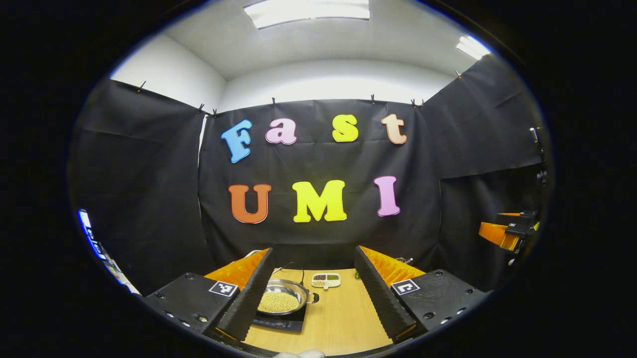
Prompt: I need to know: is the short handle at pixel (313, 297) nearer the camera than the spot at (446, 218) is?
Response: yes

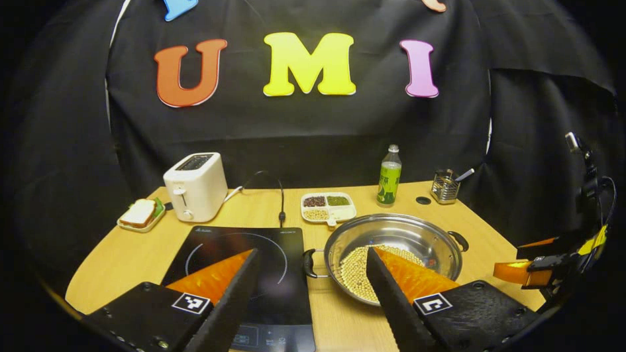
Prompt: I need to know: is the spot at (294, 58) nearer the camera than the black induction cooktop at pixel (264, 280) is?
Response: no

